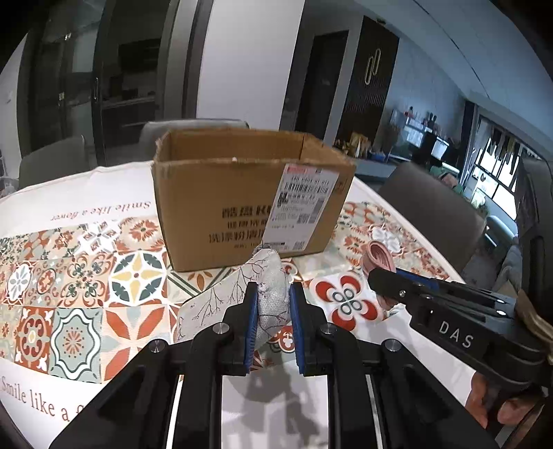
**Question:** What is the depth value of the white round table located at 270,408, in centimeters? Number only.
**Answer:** 15.1

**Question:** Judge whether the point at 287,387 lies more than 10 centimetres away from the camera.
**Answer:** Yes.

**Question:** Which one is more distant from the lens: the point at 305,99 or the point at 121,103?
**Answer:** point at 305,99

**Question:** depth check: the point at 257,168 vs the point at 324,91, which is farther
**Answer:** point at 324,91

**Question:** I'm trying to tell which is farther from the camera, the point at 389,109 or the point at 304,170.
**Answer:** point at 389,109

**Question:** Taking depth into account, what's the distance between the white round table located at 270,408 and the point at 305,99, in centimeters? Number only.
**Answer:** 367.7

